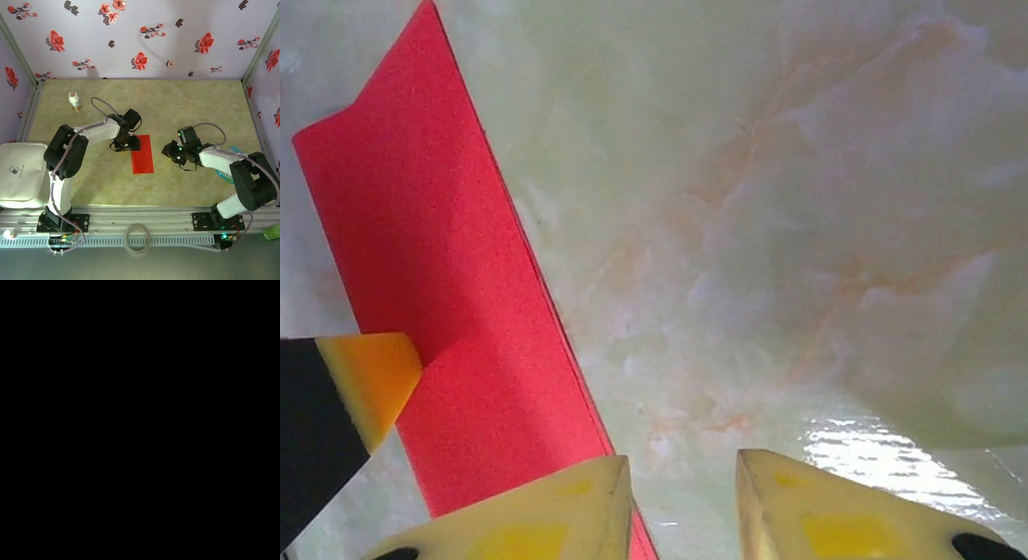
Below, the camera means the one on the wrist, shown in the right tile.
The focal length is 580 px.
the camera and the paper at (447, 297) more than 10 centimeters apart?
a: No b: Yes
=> b: Yes
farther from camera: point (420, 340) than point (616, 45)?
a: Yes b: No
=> a: Yes
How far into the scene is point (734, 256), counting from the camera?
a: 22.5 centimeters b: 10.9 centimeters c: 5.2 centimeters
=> b: 10.9 centimeters
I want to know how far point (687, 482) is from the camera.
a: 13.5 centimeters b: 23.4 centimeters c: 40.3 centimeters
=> a: 13.5 centimeters
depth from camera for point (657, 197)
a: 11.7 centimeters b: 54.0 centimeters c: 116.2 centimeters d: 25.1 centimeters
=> a: 11.7 centimeters
